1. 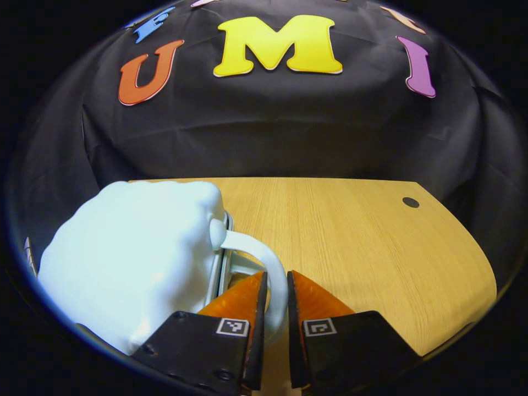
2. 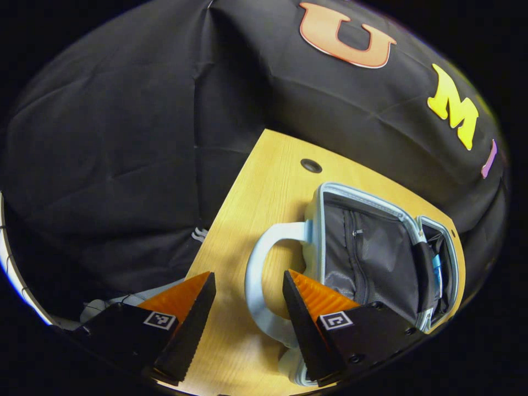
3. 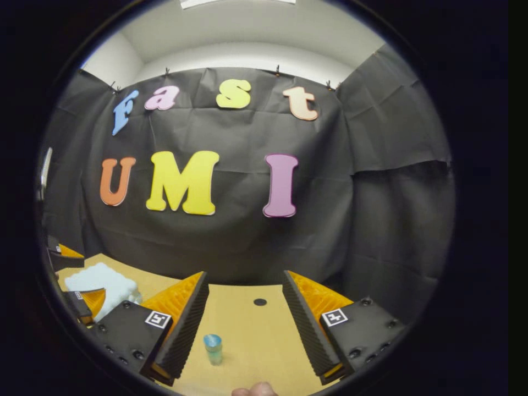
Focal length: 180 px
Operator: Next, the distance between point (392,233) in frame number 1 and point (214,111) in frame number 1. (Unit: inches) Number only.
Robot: 21.8
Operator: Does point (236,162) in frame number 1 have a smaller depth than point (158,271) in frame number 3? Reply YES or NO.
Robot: YES
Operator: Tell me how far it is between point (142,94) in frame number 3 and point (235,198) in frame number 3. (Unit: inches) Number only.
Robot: 35.9
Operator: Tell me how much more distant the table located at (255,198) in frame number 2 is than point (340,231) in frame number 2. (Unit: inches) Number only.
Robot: 2.2
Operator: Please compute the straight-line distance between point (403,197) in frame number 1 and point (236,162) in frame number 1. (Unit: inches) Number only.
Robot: 19.9
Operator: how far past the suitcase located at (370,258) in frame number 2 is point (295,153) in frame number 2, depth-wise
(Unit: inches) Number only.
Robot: 9.2
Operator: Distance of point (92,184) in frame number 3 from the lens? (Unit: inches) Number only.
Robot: 25.8
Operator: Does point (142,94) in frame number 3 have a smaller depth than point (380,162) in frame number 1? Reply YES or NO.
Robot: NO
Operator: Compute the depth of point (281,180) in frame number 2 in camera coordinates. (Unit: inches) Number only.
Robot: 12.4
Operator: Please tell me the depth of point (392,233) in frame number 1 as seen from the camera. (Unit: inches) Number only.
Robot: 10.4
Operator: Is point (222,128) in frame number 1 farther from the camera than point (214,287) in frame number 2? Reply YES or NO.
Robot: YES
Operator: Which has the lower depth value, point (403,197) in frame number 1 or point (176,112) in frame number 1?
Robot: point (403,197) in frame number 1
